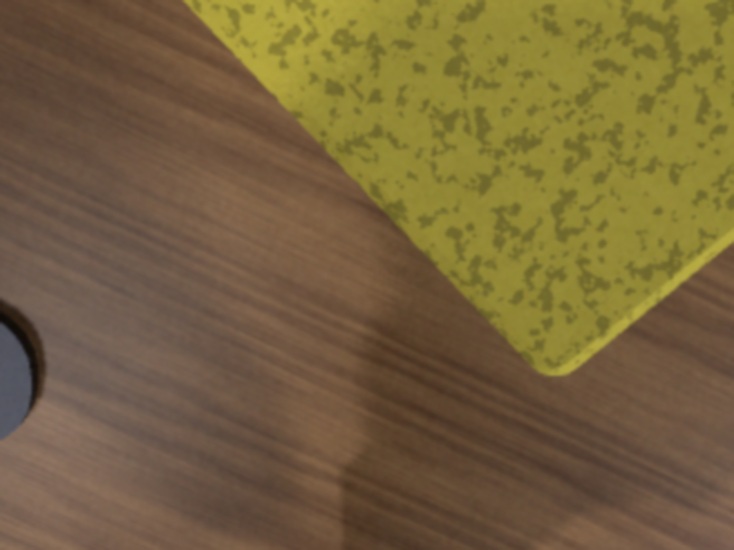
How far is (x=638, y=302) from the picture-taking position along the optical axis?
11.4 cm

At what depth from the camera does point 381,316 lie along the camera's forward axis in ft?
0.501

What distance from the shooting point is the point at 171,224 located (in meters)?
0.150

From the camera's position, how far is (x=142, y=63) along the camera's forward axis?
14.3 centimetres

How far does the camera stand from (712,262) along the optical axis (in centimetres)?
14.6

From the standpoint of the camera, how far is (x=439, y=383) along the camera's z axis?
155 mm

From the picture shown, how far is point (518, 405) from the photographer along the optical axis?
15.6 cm

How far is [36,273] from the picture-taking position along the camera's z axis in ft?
0.507

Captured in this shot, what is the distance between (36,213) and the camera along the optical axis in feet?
0.497
